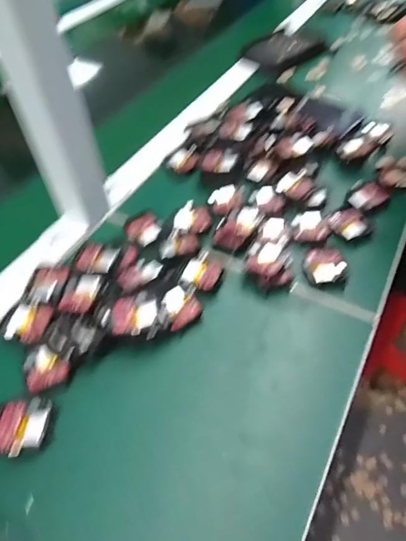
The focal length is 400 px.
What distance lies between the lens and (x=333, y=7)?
838 millimetres

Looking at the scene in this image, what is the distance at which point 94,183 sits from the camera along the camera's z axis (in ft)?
1.375

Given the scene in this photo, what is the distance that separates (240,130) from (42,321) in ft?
1.060

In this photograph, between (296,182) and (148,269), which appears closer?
(148,269)

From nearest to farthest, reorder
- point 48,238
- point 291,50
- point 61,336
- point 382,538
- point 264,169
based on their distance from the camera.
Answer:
point 61,336, point 48,238, point 264,169, point 291,50, point 382,538

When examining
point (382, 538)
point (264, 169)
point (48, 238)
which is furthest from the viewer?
point (382, 538)

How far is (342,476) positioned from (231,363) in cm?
75.9

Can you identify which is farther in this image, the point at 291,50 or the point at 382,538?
the point at 382,538

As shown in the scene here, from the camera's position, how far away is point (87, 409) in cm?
31.5

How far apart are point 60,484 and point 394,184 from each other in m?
0.449

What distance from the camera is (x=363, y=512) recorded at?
89.0cm

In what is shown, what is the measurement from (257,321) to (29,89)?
0.905ft

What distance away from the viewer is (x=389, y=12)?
778 millimetres

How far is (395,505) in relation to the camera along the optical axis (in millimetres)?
898

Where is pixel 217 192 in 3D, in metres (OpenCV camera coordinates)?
(0.016, -0.090, 0.464)

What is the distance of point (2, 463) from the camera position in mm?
283

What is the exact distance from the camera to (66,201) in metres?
0.428

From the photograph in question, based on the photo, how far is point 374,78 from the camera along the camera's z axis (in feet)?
2.050

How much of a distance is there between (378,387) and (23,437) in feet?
3.279

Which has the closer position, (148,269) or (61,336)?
(61,336)

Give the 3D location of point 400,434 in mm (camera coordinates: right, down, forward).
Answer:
(497, 414, 1017)

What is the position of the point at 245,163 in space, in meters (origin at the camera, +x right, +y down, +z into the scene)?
(0.052, -0.130, 0.487)

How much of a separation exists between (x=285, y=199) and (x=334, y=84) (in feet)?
1.037
